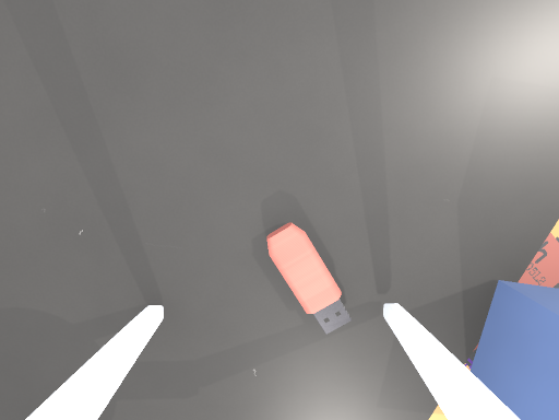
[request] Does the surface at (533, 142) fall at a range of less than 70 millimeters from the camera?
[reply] No.
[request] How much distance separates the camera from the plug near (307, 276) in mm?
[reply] 121 millimeters.
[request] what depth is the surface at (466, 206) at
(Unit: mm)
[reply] 127 millimeters.
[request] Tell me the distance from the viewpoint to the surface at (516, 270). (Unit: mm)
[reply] 134 millimeters.
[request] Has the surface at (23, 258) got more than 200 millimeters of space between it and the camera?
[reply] No.
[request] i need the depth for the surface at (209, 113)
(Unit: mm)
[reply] 117 millimeters.
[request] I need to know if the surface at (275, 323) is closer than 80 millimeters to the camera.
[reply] No.
